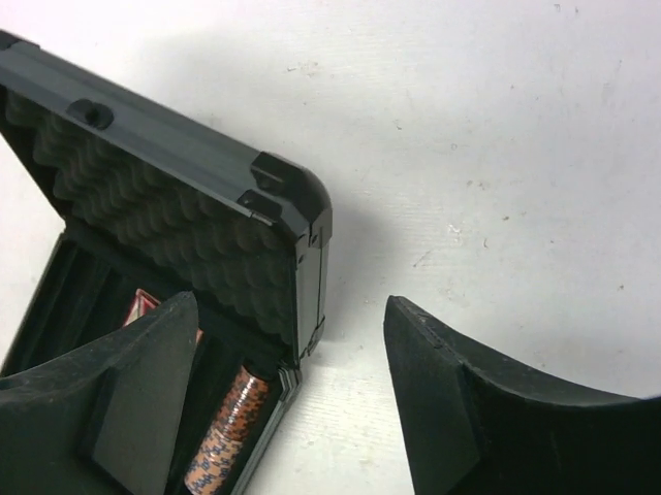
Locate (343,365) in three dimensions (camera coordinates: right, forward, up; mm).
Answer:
(12, 445, -117)

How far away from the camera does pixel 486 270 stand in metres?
0.417

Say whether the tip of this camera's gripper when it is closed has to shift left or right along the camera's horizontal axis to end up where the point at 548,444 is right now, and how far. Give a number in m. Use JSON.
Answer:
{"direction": "right", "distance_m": 0.040}

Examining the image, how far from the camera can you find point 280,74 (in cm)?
48.6

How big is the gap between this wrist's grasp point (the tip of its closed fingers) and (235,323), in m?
0.284

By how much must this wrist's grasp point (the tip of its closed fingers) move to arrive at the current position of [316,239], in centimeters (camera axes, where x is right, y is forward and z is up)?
(0.5, 11.4, 2.2)

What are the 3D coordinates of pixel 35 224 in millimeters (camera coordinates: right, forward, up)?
(-392, 565, 31)

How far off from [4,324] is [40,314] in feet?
0.385

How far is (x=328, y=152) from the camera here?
464 millimetres

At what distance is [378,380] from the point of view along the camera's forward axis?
1.428ft

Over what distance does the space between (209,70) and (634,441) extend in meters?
0.544

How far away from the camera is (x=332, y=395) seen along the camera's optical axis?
0.446m

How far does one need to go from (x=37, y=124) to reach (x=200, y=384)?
0.296 metres

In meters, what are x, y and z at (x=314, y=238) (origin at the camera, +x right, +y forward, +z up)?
(-0.010, 0.259, 0.005)

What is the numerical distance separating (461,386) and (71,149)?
386 millimetres

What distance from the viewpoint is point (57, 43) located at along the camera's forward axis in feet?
1.893

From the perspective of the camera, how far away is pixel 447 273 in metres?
0.426

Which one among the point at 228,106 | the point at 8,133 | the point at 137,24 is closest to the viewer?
the point at 8,133

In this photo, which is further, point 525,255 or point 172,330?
point 525,255

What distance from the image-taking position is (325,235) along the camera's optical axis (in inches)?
10.88

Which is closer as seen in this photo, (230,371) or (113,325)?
(230,371)

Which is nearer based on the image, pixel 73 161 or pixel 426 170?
pixel 73 161

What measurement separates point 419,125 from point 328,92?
0.102 meters

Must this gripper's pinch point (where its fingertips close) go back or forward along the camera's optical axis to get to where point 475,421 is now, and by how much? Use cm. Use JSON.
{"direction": "back", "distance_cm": 6.9}

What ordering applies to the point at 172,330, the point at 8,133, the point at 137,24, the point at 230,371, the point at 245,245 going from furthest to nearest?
the point at 137,24
the point at 230,371
the point at 8,133
the point at 245,245
the point at 172,330

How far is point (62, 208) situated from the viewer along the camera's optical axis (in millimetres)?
467

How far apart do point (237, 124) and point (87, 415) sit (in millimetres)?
462
